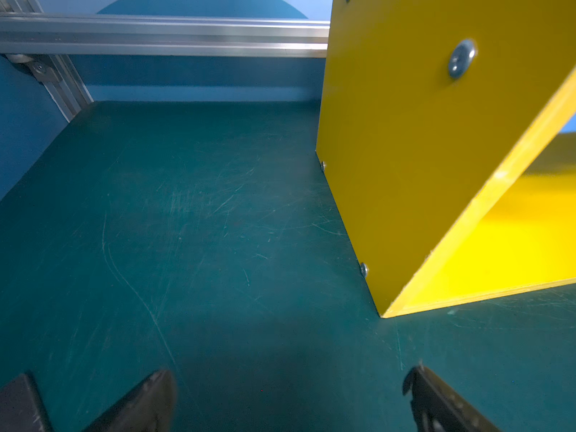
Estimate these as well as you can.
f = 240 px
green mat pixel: (176, 225)
